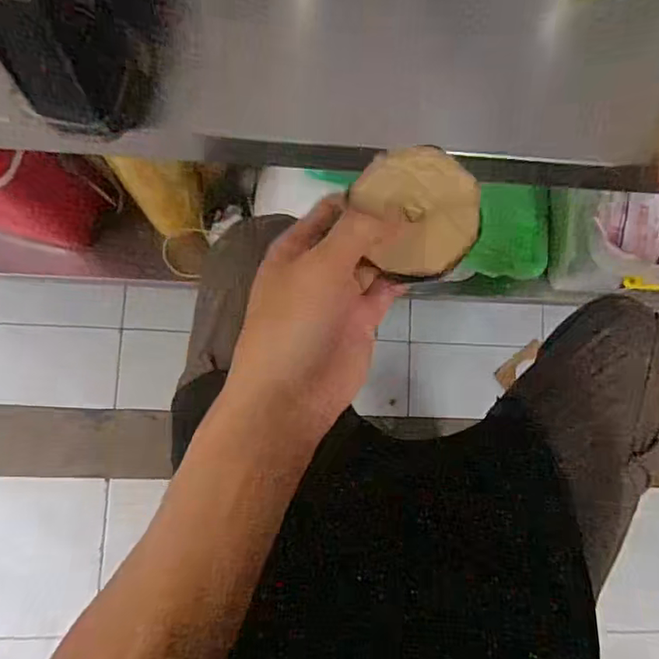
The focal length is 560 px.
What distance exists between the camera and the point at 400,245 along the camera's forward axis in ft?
0.987

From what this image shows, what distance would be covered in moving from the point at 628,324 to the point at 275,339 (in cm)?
44.6

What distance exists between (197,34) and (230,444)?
27.96 inches

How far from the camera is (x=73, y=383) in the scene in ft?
4.637

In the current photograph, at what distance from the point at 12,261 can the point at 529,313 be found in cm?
112.2

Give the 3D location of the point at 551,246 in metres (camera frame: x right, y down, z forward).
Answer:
(0.405, -0.152, 0.995)

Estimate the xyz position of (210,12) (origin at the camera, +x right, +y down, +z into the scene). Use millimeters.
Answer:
(-159, -428, 776)

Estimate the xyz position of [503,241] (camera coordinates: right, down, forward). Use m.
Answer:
(0.301, -0.152, 0.950)

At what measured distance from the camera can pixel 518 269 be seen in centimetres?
99.0

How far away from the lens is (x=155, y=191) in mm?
912

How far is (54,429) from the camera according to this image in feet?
4.243

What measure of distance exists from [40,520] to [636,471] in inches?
48.57

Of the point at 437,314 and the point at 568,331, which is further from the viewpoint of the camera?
the point at 437,314

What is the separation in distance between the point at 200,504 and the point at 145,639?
0.078 m

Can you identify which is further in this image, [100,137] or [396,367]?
[396,367]

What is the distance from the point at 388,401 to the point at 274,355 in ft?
3.033

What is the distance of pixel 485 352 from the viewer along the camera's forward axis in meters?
1.211

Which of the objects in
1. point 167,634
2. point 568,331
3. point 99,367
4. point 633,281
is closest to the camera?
point 167,634

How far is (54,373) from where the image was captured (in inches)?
53.98

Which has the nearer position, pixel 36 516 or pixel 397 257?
pixel 397 257

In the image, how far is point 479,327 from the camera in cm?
120.7

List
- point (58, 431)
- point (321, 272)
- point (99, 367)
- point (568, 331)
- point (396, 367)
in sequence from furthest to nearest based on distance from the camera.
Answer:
point (99, 367) > point (58, 431) > point (396, 367) > point (568, 331) > point (321, 272)

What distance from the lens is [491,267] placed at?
96.2 cm
